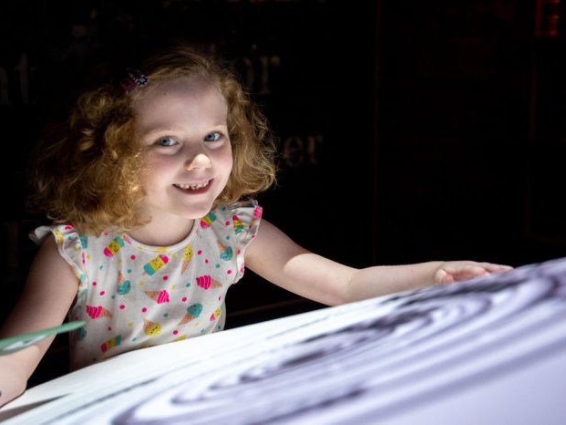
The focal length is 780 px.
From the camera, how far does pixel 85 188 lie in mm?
1330

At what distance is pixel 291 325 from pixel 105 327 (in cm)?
59

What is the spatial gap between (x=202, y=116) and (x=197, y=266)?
32cm

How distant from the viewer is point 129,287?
4.48 ft

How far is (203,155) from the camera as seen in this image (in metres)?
1.21

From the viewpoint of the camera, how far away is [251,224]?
59.3 inches

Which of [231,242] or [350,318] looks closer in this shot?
[350,318]

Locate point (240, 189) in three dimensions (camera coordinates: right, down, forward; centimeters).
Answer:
(-9, -5, 154)

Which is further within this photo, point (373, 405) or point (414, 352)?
point (414, 352)

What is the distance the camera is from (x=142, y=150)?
1.24m

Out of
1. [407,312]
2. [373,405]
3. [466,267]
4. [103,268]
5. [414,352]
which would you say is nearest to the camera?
[373,405]

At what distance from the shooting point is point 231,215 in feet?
4.96

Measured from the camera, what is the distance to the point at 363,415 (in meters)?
0.49

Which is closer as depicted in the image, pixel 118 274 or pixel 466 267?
pixel 466 267

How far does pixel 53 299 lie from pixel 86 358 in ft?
0.60

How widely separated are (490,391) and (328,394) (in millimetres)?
108

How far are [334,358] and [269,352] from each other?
95mm

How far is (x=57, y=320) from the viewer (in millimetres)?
1192

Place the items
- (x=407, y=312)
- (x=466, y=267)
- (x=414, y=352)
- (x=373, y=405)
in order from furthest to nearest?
(x=466, y=267)
(x=407, y=312)
(x=414, y=352)
(x=373, y=405)

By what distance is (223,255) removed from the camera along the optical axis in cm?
147

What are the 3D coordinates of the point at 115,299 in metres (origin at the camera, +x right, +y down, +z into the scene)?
(-0.29, 0.15, 1.35)

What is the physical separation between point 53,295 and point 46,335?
0.67m

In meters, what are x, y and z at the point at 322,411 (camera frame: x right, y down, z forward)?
(0.03, 0.13, 0.50)
